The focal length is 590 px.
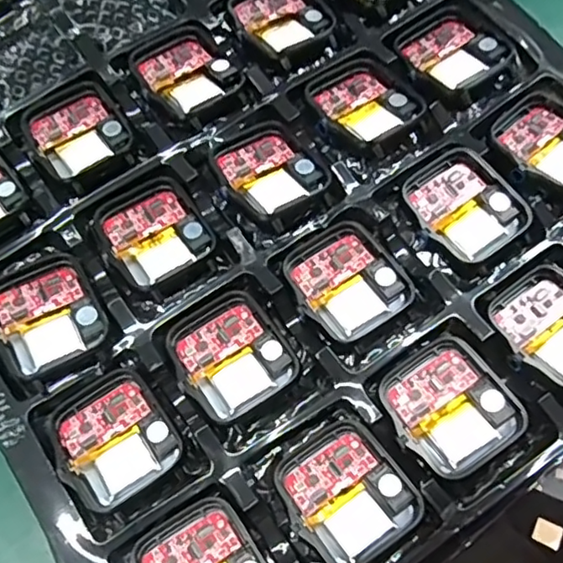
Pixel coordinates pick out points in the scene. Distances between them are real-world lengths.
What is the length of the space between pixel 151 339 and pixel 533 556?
0.829ft

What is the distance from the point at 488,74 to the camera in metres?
0.250

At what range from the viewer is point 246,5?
0.269 m

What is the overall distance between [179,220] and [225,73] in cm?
6.8

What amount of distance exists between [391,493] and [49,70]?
22.3 cm

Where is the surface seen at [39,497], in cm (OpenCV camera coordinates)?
(-7.9, 7.1, 18.5)

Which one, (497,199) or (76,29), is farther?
(76,29)

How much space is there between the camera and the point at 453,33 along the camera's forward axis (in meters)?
0.261

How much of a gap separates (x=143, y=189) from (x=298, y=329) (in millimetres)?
82

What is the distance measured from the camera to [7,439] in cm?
19.4

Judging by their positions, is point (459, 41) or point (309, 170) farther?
point (459, 41)

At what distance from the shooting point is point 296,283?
217mm

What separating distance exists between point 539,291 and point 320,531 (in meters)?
0.116

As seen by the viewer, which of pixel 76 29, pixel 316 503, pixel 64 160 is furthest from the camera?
pixel 76 29

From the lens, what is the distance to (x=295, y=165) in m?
0.234

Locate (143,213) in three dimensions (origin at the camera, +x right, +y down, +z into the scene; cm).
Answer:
(-5.3, -2.5, 23.1)

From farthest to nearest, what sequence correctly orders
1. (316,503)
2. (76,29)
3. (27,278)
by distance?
(76,29) → (27,278) → (316,503)

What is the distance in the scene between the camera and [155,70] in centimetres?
25.4

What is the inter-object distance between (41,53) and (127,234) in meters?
0.103

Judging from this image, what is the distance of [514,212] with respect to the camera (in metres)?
0.223

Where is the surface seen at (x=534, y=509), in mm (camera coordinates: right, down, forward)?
(160, 145, 358)

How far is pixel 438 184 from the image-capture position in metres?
0.229

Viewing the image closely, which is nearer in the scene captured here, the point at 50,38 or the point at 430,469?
the point at 430,469
